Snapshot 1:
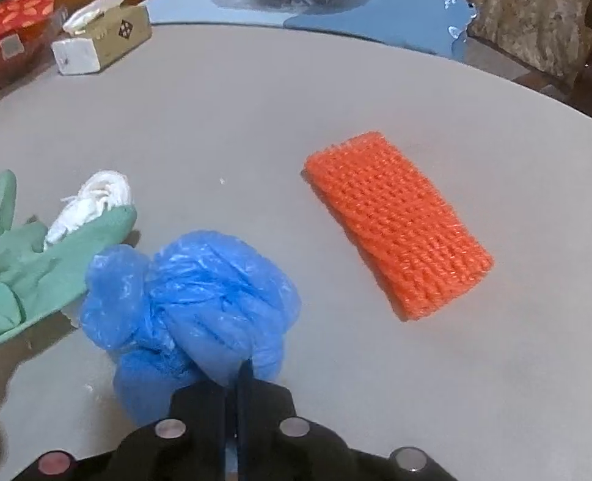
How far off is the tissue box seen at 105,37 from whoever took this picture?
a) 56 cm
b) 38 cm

b

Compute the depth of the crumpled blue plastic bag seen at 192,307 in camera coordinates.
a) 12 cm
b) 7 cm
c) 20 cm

a

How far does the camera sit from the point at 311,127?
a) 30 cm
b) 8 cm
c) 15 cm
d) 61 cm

a

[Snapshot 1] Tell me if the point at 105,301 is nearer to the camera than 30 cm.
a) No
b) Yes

b

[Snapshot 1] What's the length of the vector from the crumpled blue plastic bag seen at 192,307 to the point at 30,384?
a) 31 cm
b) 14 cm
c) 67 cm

b

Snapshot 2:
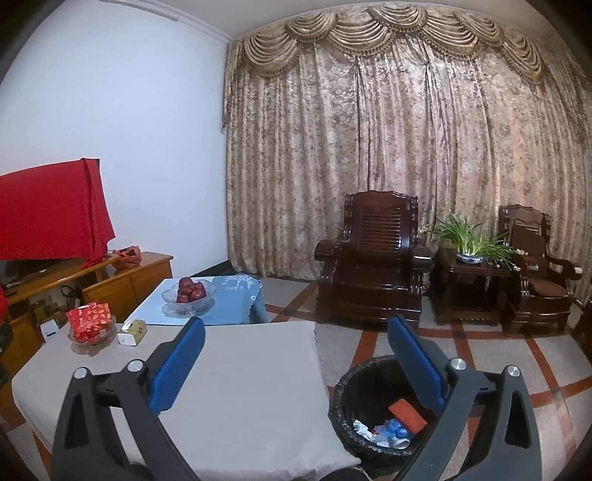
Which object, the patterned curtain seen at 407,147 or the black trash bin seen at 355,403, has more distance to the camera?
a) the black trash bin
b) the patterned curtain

b

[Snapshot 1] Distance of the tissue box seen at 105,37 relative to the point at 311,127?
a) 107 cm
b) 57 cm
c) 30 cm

c

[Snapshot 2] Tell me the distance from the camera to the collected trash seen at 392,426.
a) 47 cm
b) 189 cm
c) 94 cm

a

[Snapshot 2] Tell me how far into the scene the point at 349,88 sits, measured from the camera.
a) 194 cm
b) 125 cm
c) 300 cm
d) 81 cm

a

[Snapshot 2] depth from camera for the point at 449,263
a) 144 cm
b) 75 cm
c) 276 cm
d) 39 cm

a

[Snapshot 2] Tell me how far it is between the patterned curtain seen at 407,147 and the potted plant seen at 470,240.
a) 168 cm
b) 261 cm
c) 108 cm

c

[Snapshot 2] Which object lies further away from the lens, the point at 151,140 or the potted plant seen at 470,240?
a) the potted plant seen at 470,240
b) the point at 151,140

b

